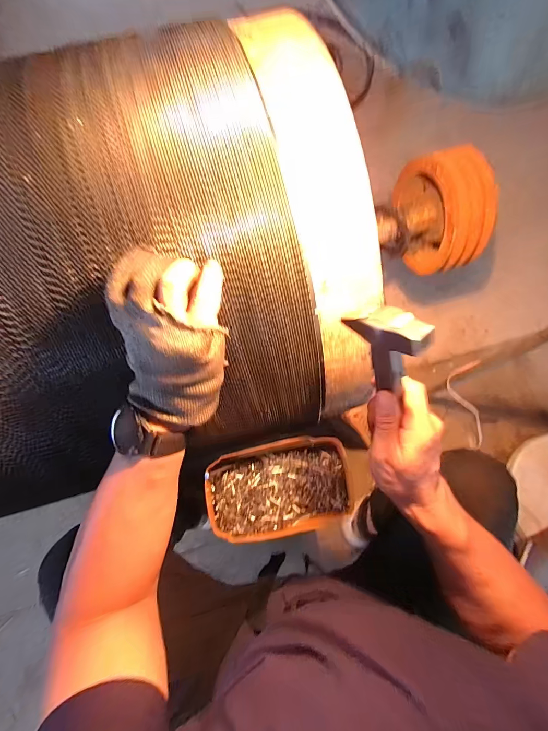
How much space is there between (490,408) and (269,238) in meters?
0.884

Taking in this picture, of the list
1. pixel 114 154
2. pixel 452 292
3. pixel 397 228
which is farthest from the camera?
pixel 452 292

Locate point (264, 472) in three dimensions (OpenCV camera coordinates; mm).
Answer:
(-15, 166, 511)

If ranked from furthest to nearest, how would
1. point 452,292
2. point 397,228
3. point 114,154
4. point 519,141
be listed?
point 519,141 → point 452,292 → point 397,228 → point 114,154

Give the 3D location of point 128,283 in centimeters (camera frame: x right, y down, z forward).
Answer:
(-11.2, -6.3, 25.4)

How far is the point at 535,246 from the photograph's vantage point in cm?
135.5

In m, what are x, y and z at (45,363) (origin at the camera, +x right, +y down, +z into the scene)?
(-0.227, -0.002, 0.328)

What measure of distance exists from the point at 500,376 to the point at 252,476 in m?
0.793

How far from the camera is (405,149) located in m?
1.461

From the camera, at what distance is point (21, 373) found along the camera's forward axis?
12.76 inches

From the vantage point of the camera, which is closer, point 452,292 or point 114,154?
point 114,154

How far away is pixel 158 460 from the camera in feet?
1.035

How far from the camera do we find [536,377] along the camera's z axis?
0.933 meters

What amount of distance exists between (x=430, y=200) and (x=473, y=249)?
121 mm

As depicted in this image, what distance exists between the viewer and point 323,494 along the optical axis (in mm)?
496

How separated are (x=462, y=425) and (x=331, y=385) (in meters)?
0.664

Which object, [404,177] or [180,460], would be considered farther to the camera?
[404,177]

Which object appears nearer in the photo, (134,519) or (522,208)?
(134,519)

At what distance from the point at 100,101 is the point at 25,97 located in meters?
0.076

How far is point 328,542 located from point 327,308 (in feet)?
2.418

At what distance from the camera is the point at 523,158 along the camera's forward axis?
1246mm

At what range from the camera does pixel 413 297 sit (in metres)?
1.071

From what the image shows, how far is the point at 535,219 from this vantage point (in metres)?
1.307
